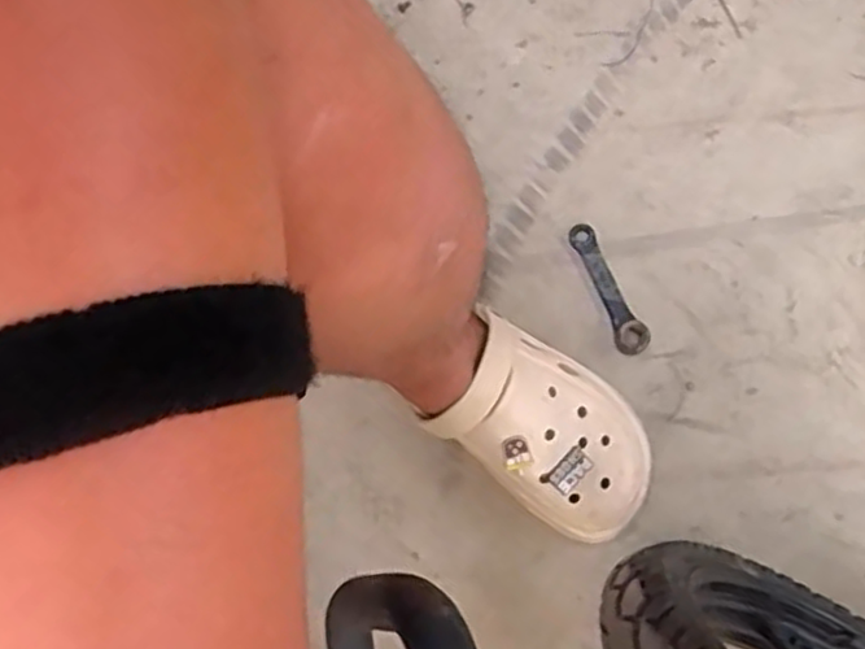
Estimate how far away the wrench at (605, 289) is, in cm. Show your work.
Edge pixels: (575, 224), (640, 353)
Physical size across the line of sight ~ 12.9 cm
Apparent size = sqrt((640 - 575)**2 + (353 - 224)**2) = 144 px
Focal length ~ 830 px
Distance from the camera = focal length * physical size / apparent size = 830 * 12.9 / 144 = 74.4 cm
